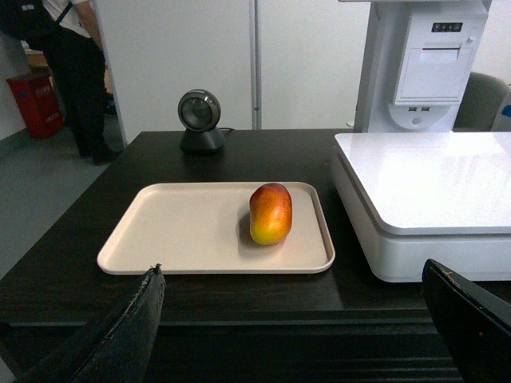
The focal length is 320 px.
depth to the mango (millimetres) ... 421
